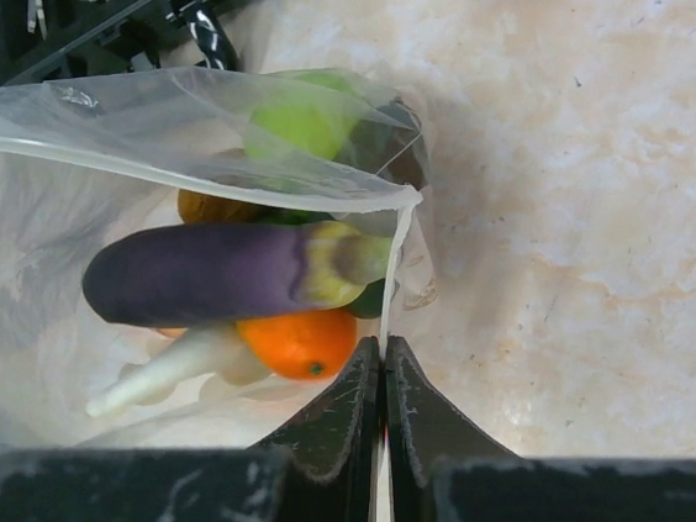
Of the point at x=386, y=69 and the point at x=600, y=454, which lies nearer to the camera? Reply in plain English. The point at x=600, y=454 is nearer the lens.
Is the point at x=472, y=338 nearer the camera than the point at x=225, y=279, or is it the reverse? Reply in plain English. The point at x=225, y=279, it seems.
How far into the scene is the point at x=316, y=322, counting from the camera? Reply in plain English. Somewhere near 225 millimeters.
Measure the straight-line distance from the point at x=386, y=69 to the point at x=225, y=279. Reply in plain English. approx 194 millimeters
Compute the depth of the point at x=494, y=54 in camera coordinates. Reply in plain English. It's about 306 millimeters away.
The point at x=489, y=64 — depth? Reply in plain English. It's roughly 307 millimeters from the lens.
